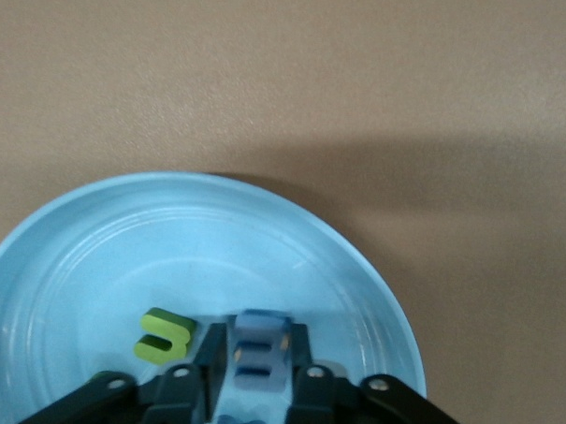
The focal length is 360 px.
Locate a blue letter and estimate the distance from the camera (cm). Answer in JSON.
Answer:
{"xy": [260, 356], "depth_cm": 15.1}

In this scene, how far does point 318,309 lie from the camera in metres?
0.160

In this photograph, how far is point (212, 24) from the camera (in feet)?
0.487

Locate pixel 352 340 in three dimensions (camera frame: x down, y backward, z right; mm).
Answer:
(57, -159, 31)

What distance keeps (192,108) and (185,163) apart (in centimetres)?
2.4

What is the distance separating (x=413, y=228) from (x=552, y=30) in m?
0.091

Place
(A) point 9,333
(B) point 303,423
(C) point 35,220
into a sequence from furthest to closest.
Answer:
(A) point 9,333 → (C) point 35,220 → (B) point 303,423

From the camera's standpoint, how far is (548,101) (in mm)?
144

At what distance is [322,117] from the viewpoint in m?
0.151

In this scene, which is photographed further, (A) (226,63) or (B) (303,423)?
(A) (226,63)

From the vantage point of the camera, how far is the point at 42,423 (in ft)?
0.296

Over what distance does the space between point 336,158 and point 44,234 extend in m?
0.126

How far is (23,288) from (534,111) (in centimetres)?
22.9

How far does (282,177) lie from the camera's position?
157 millimetres

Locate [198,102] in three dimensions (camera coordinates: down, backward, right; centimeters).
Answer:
(-4.6, -15.4, -3.6)

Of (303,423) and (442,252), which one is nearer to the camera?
(303,423)

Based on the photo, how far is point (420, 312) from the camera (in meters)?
0.162

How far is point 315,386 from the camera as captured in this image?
0.110 metres

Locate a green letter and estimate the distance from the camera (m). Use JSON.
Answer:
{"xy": [166, 334], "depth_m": 0.160}
